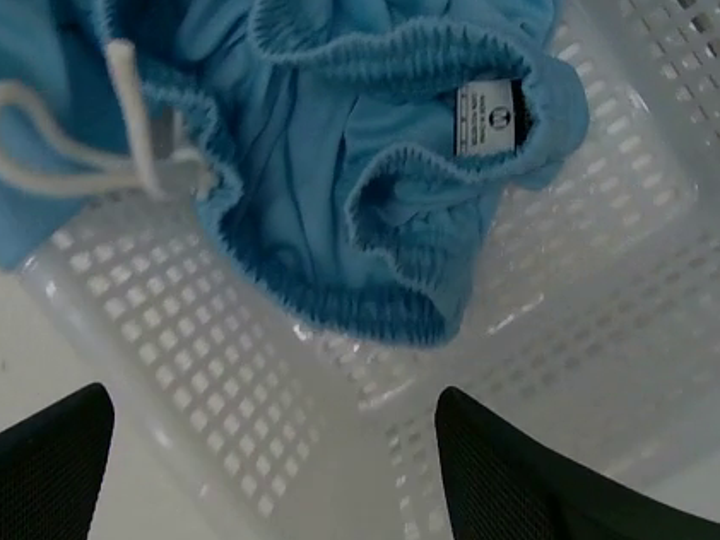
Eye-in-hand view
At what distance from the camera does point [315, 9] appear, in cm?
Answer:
27.4 centimeters
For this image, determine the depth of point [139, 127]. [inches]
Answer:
8.5 inches
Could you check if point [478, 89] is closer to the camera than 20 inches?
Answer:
yes
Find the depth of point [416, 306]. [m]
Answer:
0.272 meters
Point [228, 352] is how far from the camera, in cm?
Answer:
28.2 centimeters
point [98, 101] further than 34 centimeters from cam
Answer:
no
